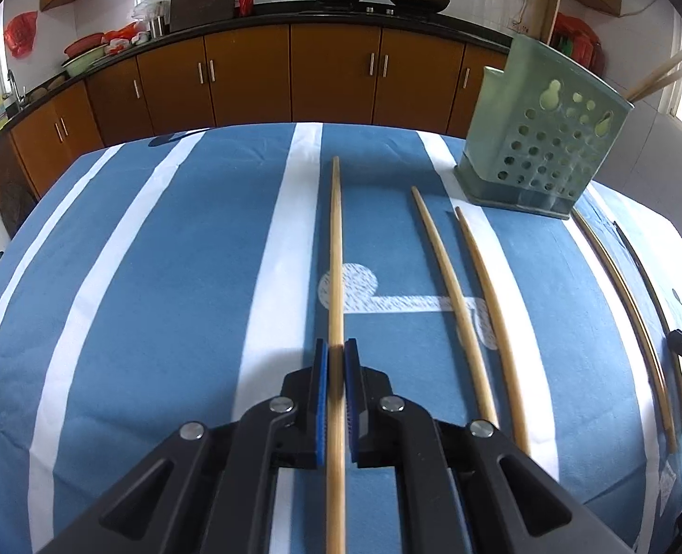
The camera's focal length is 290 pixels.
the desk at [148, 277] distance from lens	149 mm
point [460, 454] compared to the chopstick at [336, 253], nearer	Point [460, 454]
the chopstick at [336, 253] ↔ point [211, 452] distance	124 mm
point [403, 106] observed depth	1153 mm
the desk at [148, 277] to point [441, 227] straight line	196 mm
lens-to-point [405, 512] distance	44 mm
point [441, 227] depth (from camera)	192 mm
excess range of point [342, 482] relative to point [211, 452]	31 mm
